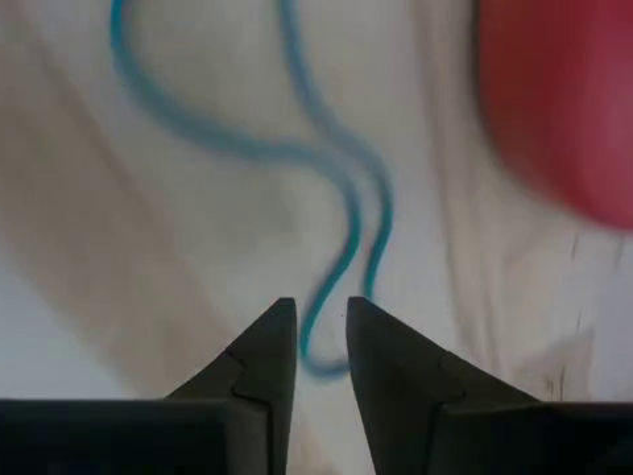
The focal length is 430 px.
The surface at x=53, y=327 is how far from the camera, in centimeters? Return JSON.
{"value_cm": 11.5}
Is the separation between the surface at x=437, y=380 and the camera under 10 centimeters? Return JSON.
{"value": true}
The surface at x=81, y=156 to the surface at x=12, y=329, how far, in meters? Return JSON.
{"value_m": 0.055}
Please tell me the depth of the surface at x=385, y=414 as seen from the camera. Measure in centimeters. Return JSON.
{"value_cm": 8.0}
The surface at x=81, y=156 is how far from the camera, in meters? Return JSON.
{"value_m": 0.096}
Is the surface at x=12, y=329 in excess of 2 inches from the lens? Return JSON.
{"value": true}
